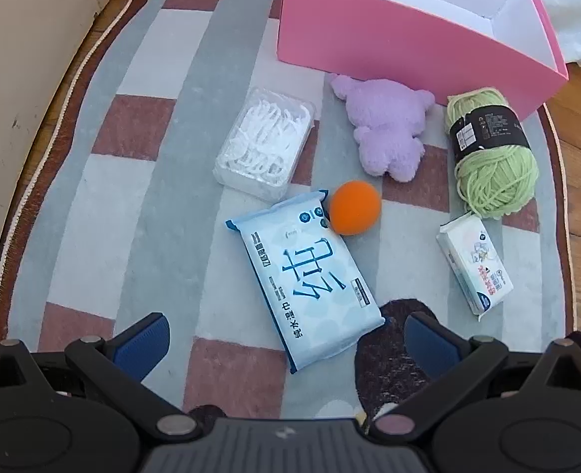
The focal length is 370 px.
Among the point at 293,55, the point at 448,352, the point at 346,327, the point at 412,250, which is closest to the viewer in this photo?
the point at 448,352

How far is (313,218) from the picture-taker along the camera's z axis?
0.277m

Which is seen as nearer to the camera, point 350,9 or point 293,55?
point 350,9

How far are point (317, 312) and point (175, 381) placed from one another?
4.66 inches

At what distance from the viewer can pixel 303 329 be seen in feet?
0.856

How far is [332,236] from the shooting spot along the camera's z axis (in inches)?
10.86

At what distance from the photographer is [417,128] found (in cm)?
31.3

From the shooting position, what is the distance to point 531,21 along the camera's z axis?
0.319 m

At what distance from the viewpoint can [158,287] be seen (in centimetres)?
27.3

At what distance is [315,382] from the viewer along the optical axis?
0.267m

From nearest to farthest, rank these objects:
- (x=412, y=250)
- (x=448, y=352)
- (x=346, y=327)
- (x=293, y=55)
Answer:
(x=448, y=352) → (x=346, y=327) → (x=412, y=250) → (x=293, y=55)

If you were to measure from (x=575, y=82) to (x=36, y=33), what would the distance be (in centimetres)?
73.5

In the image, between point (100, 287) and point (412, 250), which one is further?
point (412, 250)

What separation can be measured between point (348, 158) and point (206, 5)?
0.253 m

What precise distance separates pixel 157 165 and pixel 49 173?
10.9cm

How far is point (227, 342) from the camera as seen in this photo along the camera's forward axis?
26.8 cm

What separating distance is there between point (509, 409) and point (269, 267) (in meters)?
0.216

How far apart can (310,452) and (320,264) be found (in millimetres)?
218

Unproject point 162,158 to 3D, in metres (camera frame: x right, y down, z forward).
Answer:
(-0.110, -0.067, 0.304)

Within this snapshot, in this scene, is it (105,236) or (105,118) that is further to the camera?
(105,118)

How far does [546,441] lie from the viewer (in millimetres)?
48

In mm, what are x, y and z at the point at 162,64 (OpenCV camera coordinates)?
(-130, -174, 335)

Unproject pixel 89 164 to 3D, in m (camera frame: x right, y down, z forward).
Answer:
(-0.180, -0.064, 0.295)
